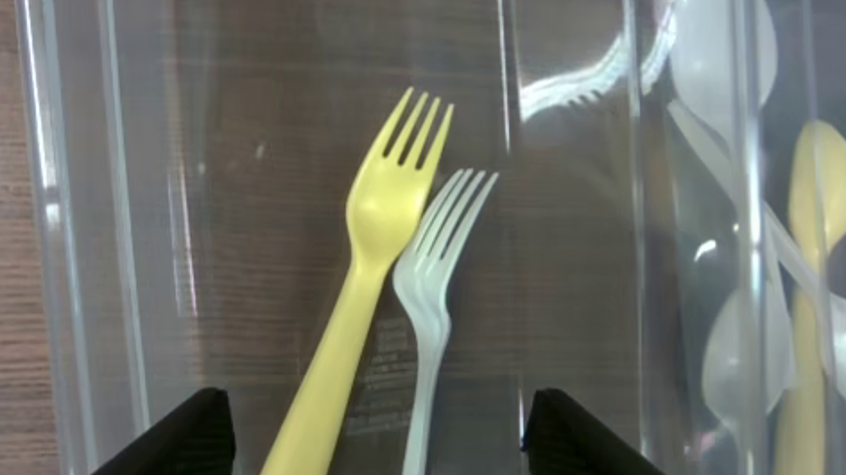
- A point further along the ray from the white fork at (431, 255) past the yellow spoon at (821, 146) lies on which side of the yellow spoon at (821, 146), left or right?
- right
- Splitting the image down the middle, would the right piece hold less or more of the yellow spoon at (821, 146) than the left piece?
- more
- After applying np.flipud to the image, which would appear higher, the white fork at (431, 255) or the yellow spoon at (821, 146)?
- the white fork
